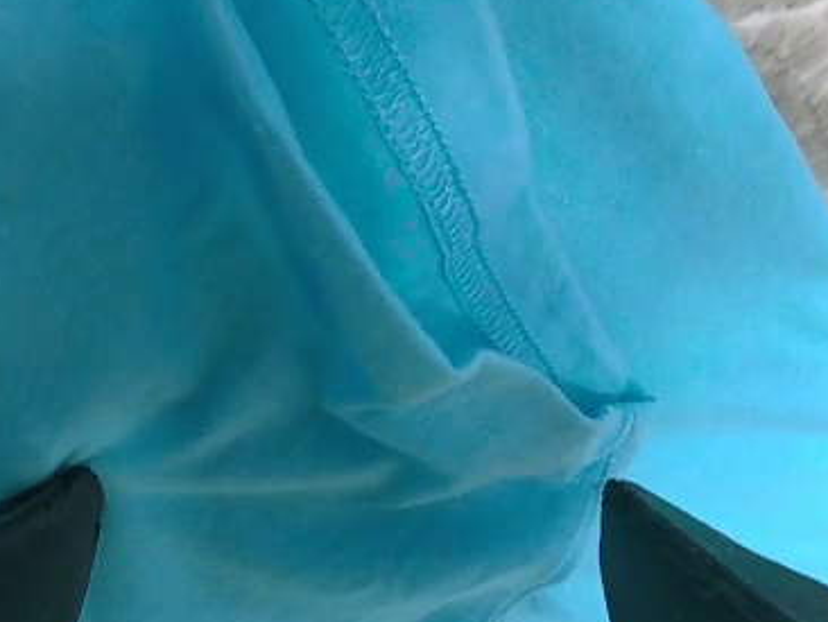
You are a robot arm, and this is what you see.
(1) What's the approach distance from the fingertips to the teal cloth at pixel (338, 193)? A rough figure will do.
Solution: 3 centimetres.
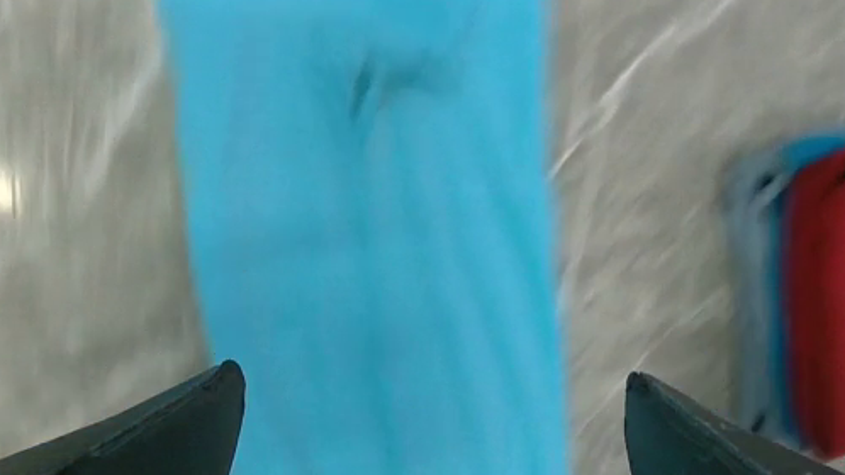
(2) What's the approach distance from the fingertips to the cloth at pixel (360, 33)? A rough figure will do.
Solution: 23 centimetres.
